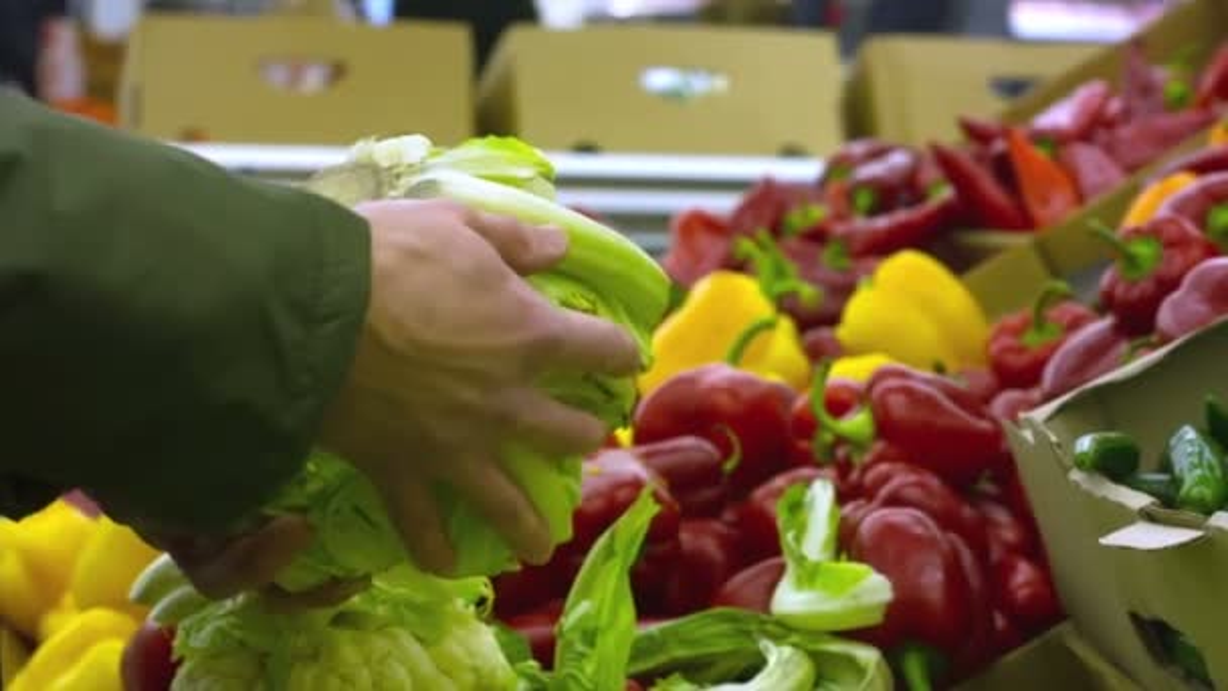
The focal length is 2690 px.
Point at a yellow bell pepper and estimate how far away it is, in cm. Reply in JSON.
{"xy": [724, 330], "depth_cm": 170.4}
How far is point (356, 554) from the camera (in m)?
1.027
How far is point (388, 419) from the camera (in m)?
0.969
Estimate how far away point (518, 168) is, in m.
1.077
